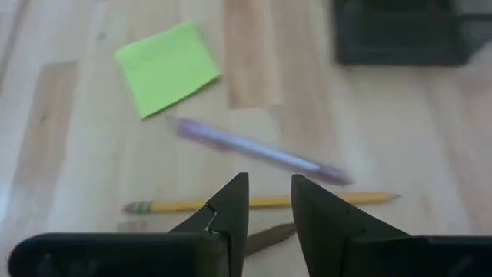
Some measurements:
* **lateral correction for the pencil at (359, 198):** 7 centimetres right
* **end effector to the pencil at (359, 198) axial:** 5 centimetres
